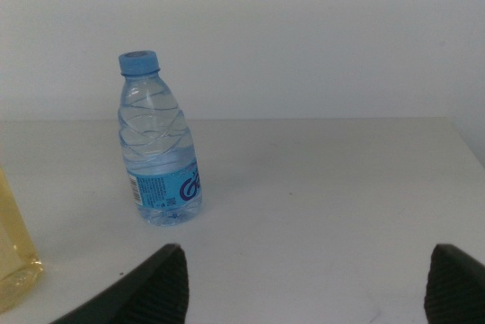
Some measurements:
Q: As a diptych made by cutting this image in two, which panel shows the yellow tea bottle seen at (21,265), left or right?
A: left
Q: Taking horizontal pixel position as a number rising toward the right, does the yellow tea bottle seen at (21,265) score higher than the blue cap seen at (138,62)?
A: no
